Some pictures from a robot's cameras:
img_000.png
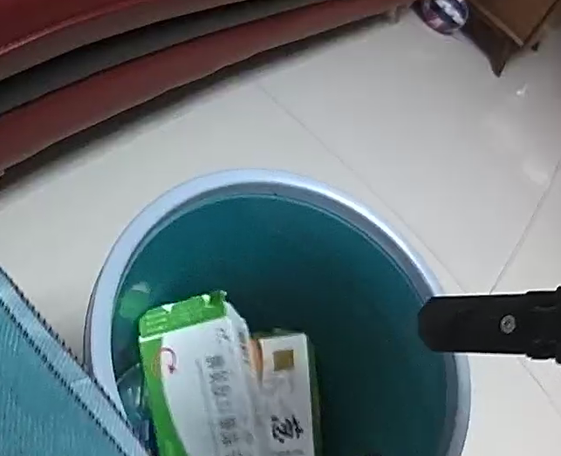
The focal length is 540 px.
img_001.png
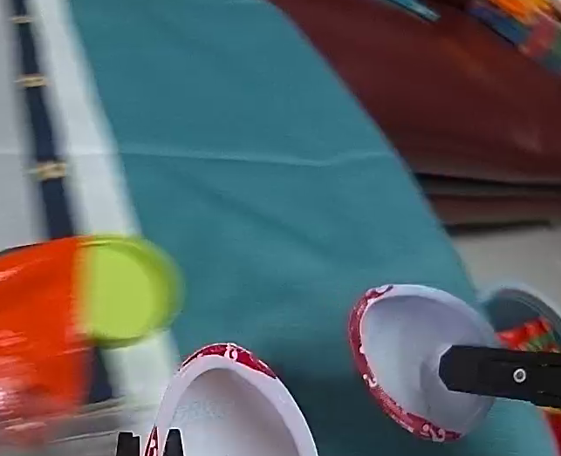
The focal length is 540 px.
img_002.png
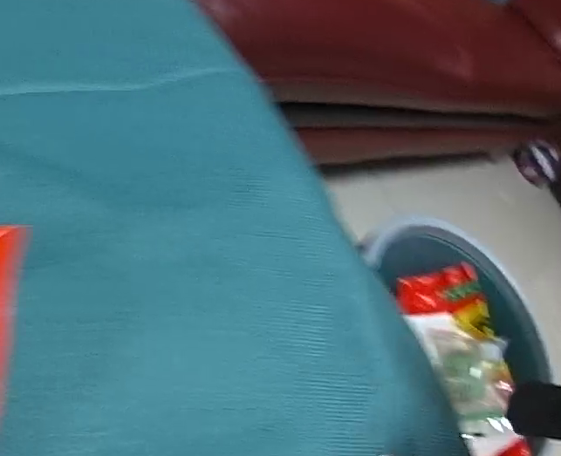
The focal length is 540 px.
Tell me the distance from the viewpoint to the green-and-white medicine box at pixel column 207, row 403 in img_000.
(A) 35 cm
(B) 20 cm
(A) 35 cm
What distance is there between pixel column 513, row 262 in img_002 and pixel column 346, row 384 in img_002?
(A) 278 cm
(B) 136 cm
(B) 136 cm
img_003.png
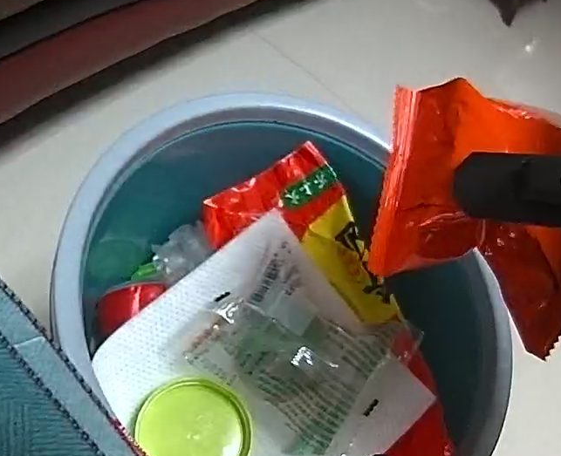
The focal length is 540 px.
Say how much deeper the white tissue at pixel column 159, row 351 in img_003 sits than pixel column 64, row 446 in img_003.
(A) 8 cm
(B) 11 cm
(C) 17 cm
(B) 11 cm
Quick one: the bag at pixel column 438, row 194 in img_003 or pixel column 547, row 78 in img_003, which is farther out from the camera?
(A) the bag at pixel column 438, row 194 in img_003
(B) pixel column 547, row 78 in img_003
(B) pixel column 547, row 78 in img_003
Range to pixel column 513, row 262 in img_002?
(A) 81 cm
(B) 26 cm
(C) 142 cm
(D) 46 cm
(C) 142 cm
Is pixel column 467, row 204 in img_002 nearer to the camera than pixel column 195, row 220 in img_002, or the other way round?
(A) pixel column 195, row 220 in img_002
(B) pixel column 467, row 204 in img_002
(A) pixel column 195, row 220 in img_002
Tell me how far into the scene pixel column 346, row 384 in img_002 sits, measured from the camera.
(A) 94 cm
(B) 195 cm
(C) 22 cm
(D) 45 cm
(C) 22 cm
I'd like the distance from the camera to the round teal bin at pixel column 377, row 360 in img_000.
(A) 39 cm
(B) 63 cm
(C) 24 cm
(A) 39 cm
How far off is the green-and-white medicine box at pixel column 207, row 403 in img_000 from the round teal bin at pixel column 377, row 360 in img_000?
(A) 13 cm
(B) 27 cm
(A) 13 cm
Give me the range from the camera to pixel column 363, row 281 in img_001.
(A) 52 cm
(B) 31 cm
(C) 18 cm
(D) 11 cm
(B) 31 cm
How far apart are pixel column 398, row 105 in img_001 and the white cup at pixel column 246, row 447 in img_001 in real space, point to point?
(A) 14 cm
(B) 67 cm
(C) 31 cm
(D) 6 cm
(B) 67 cm
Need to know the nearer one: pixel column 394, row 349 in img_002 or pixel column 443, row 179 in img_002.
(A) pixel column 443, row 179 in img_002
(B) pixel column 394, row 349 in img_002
(B) pixel column 394, row 349 in img_002
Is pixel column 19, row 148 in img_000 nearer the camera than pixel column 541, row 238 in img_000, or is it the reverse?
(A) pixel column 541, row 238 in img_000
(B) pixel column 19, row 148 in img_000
(B) pixel column 19, row 148 in img_000
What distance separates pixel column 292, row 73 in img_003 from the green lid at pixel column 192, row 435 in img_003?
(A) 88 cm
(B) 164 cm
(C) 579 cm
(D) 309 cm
(A) 88 cm
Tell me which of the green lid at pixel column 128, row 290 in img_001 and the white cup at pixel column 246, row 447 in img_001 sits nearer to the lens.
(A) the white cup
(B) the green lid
(A) the white cup
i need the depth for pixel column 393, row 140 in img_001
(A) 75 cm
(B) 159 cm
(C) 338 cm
(A) 75 cm
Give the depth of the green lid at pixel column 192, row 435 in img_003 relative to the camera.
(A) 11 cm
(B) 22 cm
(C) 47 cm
(B) 22 cm
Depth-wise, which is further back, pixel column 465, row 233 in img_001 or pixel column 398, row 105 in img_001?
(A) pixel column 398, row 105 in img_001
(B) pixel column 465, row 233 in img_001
(B) pixel column 465, row 233 in img_001
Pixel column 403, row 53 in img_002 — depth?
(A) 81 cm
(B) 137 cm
(A) 81 cm
